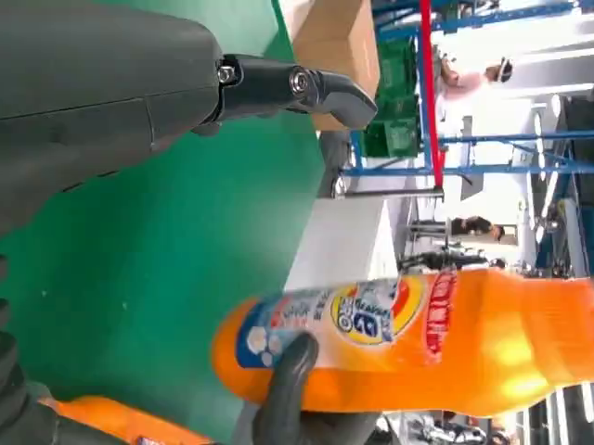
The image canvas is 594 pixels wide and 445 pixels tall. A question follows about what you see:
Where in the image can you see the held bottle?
(434, 344)

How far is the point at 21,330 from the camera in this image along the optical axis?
32.2 cm

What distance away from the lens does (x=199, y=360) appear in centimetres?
56.0

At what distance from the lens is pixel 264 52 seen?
67.7 centimetres

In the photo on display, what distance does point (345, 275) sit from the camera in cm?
144.4
